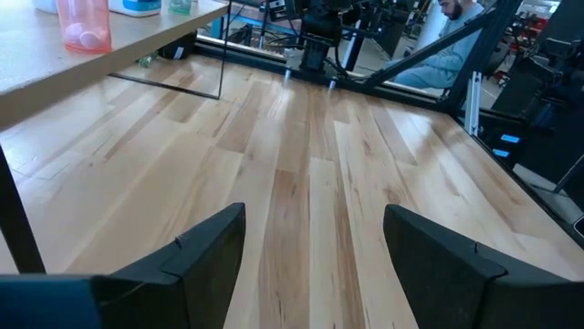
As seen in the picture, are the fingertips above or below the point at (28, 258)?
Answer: Above
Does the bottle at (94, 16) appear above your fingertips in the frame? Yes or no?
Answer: Yes
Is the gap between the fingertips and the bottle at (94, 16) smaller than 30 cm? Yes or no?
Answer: Yes
